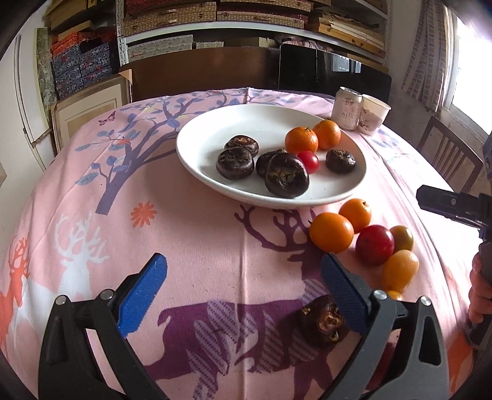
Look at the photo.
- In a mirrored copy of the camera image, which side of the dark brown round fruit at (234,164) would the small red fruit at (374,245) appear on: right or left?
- left
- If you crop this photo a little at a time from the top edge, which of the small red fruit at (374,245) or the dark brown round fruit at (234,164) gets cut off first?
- the dark brown round fruit
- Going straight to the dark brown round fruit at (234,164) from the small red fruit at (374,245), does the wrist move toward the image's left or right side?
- left
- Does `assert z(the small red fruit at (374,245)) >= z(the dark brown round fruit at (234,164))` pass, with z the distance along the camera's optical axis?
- no
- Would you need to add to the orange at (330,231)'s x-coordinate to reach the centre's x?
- no
